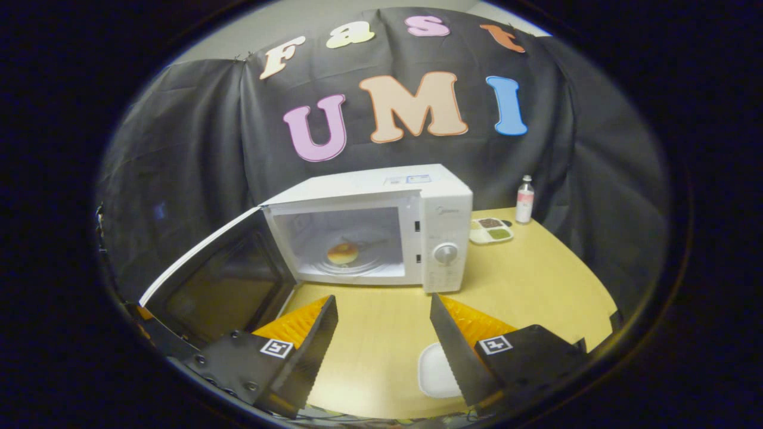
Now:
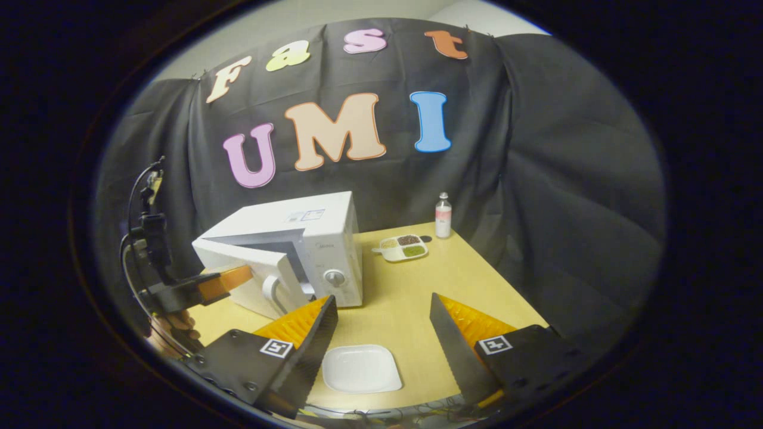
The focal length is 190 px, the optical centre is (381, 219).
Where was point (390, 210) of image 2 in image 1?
hidden
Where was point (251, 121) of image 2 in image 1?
[317, 94]
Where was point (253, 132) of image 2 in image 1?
[320, 103]
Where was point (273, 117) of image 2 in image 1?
[344, 89]
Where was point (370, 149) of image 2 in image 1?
[452, 126]
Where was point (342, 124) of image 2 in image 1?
[422, 99]
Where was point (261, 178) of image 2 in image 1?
[329, 151]
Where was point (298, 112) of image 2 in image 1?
[373, 83]
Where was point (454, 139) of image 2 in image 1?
[529, 125]
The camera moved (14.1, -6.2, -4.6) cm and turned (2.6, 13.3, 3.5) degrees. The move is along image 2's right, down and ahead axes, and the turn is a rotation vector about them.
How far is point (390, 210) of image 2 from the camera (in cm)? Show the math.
Same point in image 1: hidden, so can't triangulate
Estimated depth ~ 82.4 cm
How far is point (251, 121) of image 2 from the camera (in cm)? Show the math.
Same point in image 1: (317, 94)
Lens distortion: too large to triangulate
Estimated depth ~ 57.0 cm
